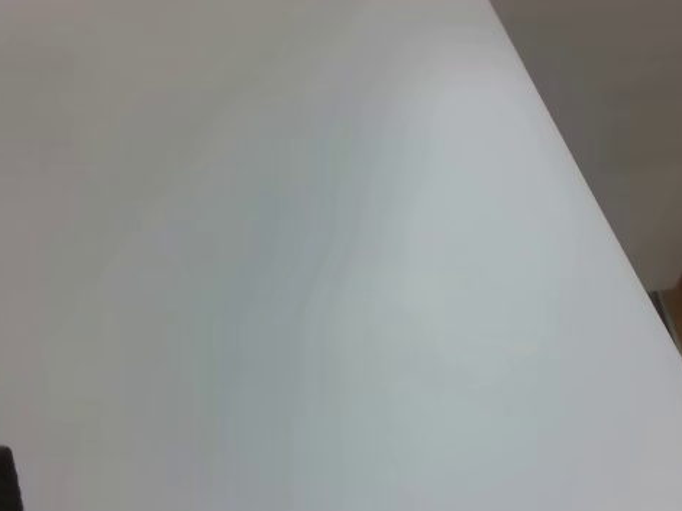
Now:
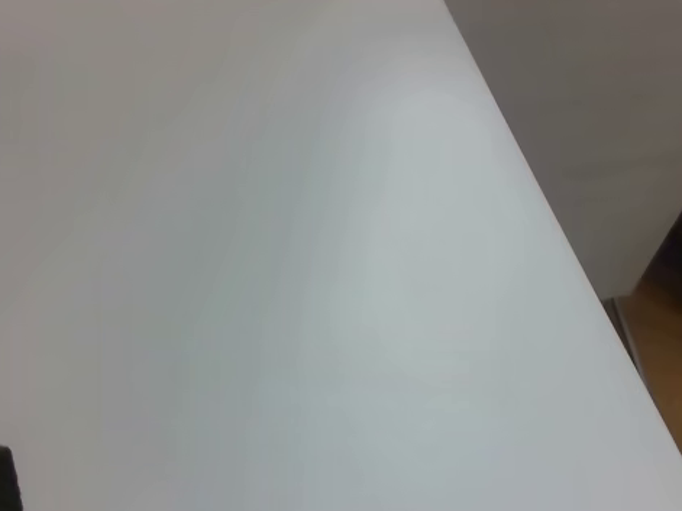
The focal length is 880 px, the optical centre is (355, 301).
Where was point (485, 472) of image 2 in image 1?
[529, 464]
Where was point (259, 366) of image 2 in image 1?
[303, 359]
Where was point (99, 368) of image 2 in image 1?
[146, 360]
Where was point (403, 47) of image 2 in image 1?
[443, 39]
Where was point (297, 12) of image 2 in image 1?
[337, 7]
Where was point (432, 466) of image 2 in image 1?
[475, 458]
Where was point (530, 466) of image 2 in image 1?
[574, 458]
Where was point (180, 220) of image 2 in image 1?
[223, 215]
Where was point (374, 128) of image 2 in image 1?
[414, 121]
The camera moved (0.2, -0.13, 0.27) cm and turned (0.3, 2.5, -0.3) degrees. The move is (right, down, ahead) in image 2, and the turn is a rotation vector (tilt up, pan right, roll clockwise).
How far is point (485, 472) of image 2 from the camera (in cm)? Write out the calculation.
Same point in image 1: (529, 464)
Lens distortion: small
With the camera's turn undone = (529, 464) rotated by (-0.3, -2.5, 0.3) degrees = (489, 468)
Shift in x = 489 - 485 = 4 px, too small to triangulate
Depth ≈ 39.1 cm
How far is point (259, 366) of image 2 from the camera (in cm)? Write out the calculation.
Same point in image 1: (303, 359)
Lens distortion: small
With the camera's turn undone = (303, 359) rotated by (-0.3, -2.5, 0.3) degrees = (264, 363)
Shift in x = 264 - 259 = 5 px, too small to triangulate
Depth ≈ 41.2 cm
